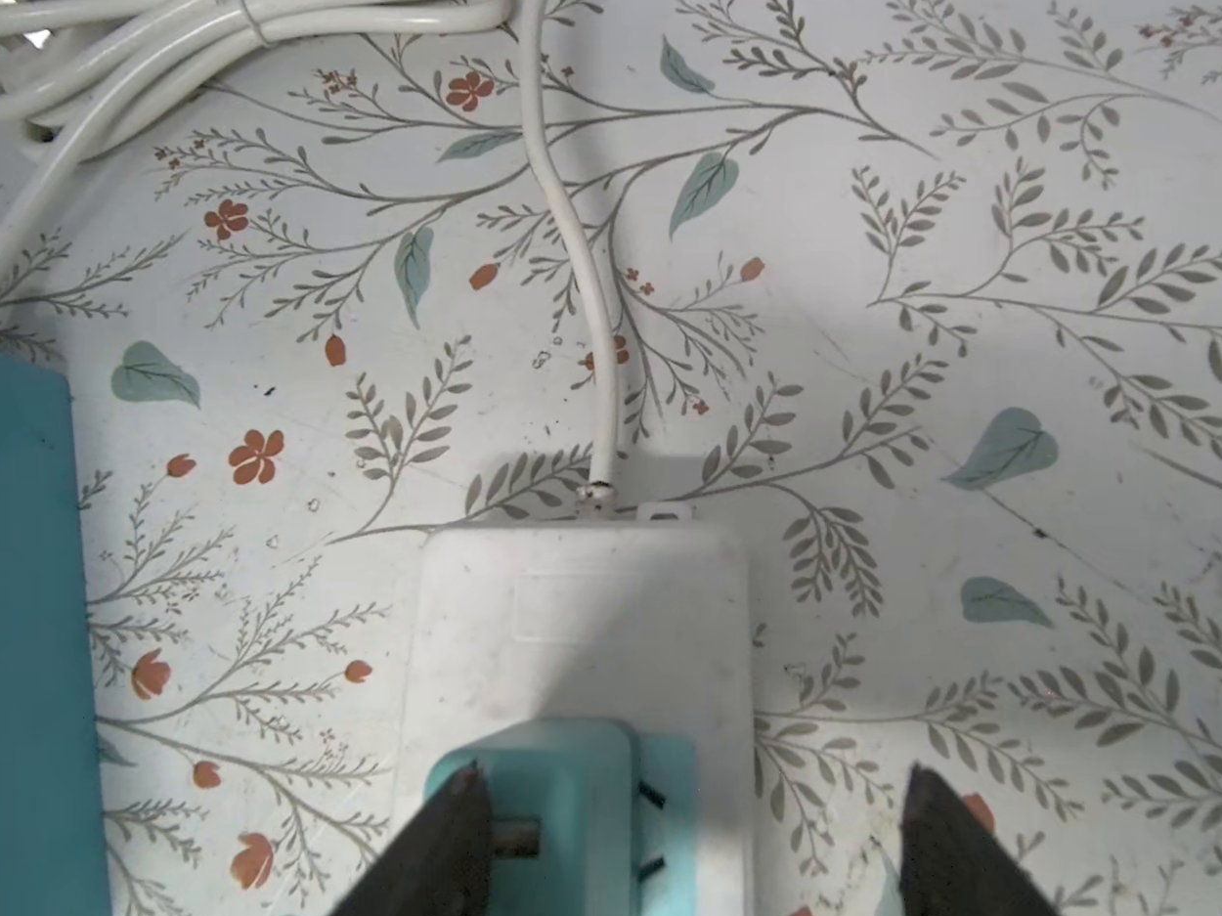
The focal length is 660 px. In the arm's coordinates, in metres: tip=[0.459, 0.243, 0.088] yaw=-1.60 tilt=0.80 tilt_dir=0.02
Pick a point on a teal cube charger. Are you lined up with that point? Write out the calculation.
Teal cube charger: pixel (559, 768)
Spot straight below the gripper: (703, 763)
Offset right in the image ≈ -0.019 m
Offset up in the image ≈ 0.004 m
Image right, in the arm's axes = (cos(yaw), sin(yaw)) = (cos(-1.60), sin(-1.60)) = (-0.029, -1.000)
Image up, in the arm's axes = (-sin(yaw), cos(yaw)) = (1.000, -0.029)
Move = offset right × image right + offset up × image up = -0.019 × (-0.029, -1.000) + 0.004 × (1.000, -0.029) = (0.005, 0.019) m
Goal = tip + move = (0.459, 0.243) + (0.005, 0.019) = (0.464, 0.262) m
Length of the move = √(0.005² + 0.019²) = 0.01965 m
Lined up (within 0.02 m)? 0.01965 < 0.02, so yes
